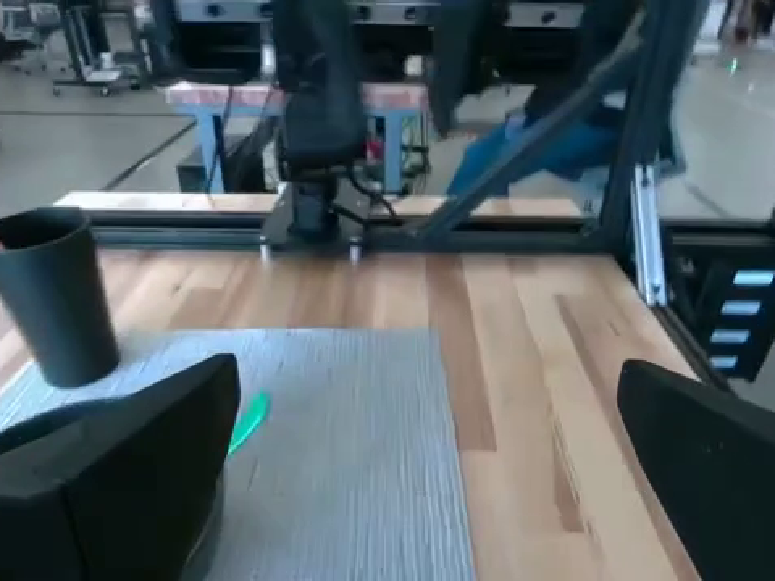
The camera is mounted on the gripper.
Estimate how far from the lens the cup is. I need it in inches. Return JSON. Answer: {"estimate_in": 15.2}
What length does the cup have? I need it in inches. Return JSON. Answer: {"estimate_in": 5.7}
